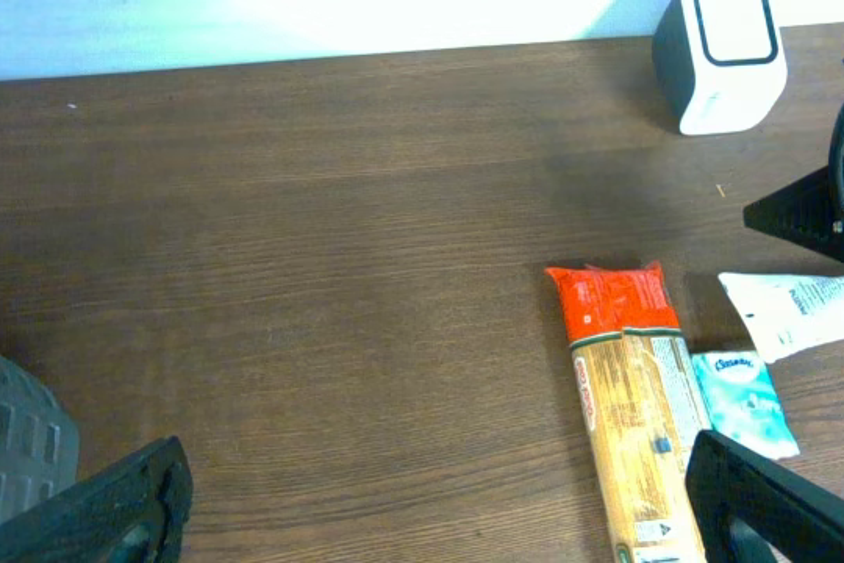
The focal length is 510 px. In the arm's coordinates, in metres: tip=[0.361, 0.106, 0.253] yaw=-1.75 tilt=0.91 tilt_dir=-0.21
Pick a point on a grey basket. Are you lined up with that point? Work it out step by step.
Grey basket: at (8, 430)
Spot straight below the gripper: (419, 512)
Gap right in the image ≈ -0.208 m
Gap up in the image ≈ 0.029 m
Image right, in the arm's axes = (cos(yaw), sin(yaw)) = (cos(-1.75), sin(-1.75)) = (-0.178, -0.984)
Image up, in the arm's axes = (-sin(yaw), cos(yaw)) = (0.984, -0.178)
Move = gap right × image right + gap up × image up = -0.208 × (-0.178, -0.984) + 0.029 × (0.984, -0.178) = (0.066, 0.200) m
Goal = tip + move = (0.361, 0.106) + (0.066, 0.200) = (0.427, 0.306) m
Distance to move = √(0.066² + 0.200²) = 0.211 m
Lined up (within 0.02 m)? 0.211 ≥ 0.02, so no
